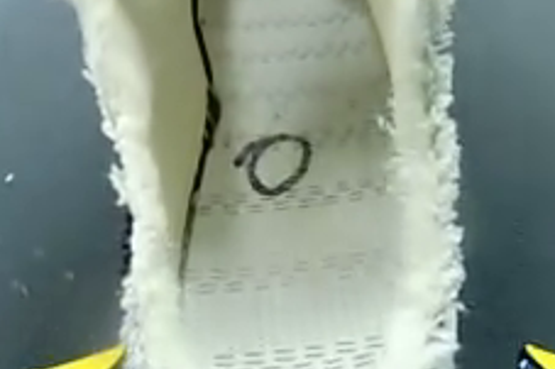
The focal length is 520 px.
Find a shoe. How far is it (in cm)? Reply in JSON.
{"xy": [323, 120], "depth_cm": 16.9}
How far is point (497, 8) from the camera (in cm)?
23.7
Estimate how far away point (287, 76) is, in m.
0.181
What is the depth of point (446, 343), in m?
0.085
